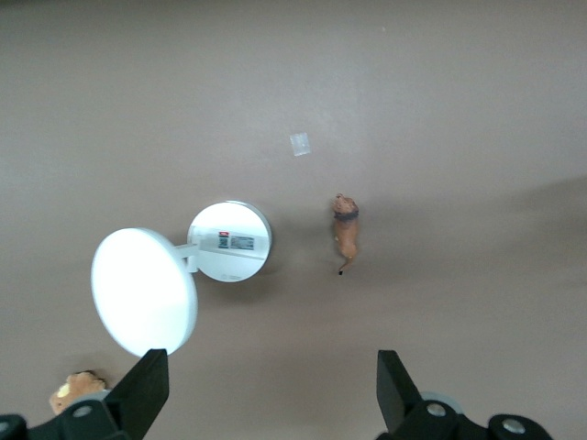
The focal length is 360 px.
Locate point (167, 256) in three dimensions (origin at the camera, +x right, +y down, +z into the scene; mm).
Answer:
(-105, 26, 289)

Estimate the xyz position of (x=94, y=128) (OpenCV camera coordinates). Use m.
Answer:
(-0.297, -0.141, 0.521)

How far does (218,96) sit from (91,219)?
10.72 inches

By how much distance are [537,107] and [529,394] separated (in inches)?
17.80

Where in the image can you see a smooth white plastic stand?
[230,240]

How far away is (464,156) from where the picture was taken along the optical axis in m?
0.52

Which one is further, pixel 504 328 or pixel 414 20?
pixel 504 328

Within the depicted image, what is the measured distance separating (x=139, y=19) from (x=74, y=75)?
0.409 feet

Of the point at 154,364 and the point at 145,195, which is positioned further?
the point at 145,195

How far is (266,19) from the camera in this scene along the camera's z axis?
1.606 ft

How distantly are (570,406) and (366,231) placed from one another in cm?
44.7

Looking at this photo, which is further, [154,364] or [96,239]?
[96,239]

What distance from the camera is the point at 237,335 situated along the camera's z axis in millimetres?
572

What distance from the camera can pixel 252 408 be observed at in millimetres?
594

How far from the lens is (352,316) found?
561 mm

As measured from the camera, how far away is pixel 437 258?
1.777 ft

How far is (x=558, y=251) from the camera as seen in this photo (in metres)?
0.54

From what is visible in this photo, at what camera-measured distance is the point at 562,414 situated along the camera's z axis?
1.902 ft
